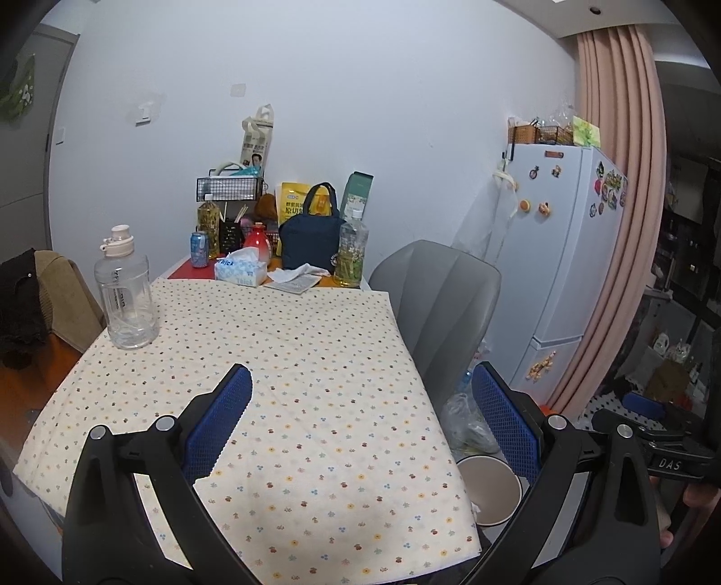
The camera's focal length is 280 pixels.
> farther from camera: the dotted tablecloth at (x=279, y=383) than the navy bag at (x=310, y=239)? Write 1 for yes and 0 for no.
0
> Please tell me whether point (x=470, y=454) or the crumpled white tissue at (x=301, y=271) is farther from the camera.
Point (x=470, y=454) sits farther back.
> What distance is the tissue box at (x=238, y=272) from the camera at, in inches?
Somewhere near 28.2 inches.
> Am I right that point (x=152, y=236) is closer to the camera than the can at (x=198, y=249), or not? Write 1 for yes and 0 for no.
0
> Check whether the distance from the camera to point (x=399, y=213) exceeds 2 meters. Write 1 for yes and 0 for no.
0
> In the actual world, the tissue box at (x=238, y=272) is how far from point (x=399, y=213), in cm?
79.6 centimeters
